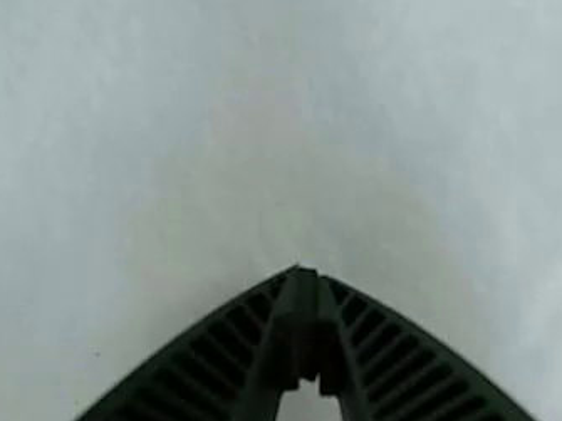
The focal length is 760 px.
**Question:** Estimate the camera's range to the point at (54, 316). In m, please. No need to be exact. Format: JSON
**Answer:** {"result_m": 0.18}

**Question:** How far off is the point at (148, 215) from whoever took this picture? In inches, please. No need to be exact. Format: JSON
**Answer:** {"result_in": 7}

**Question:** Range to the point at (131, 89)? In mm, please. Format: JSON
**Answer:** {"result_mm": 173}

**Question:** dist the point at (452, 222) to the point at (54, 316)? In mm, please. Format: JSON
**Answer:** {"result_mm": 92}

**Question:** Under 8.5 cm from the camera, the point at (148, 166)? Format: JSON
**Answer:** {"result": false}

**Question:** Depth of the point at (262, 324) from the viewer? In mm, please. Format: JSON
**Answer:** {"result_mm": 117}

